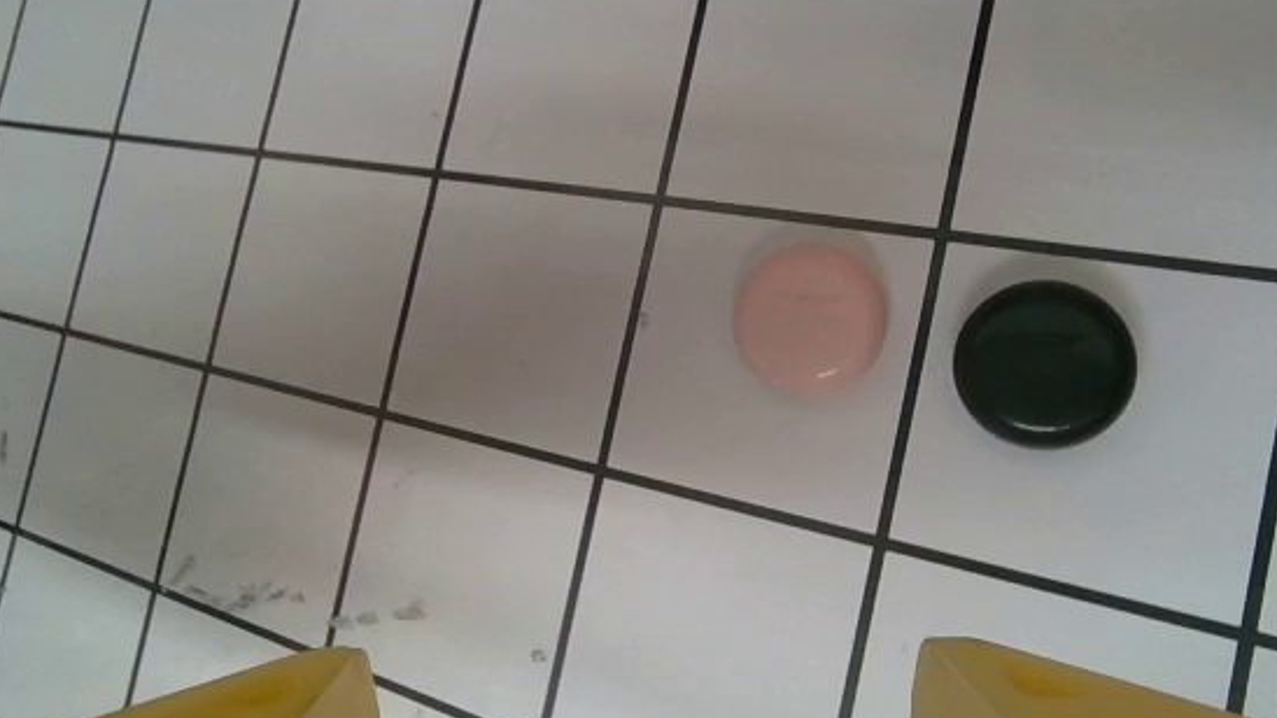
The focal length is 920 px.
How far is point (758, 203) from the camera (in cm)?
32.1
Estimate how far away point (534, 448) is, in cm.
34.2
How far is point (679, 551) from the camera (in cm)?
31.5
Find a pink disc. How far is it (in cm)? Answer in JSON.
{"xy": [812, 306], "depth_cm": 29.0}
